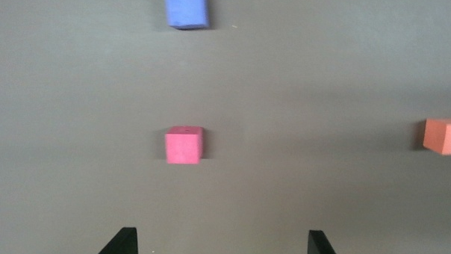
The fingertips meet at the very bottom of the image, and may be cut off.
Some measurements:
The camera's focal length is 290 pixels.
What is the fingertip distance to the block seen at column 187, row 2?
A) 210 millimetres
B) 433 millimetres
Answer: B) 433 millimetres
What is the fingertip distance to the red-pink cube seen at column 183, row 139?
A) 87 millimetres
B) 396 millimetres
C) 186 millimetres
D) 41 millimetres
Answer: B) 396 millimetres
